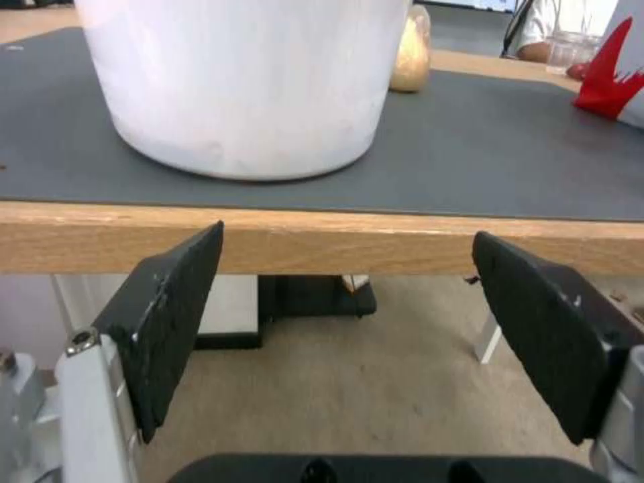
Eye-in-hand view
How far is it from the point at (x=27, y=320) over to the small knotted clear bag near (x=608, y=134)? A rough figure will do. no small knotted clear bag in this image
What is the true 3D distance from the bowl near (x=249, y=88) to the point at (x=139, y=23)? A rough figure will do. about 2 in
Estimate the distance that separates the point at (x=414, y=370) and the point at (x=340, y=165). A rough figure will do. about 41 in
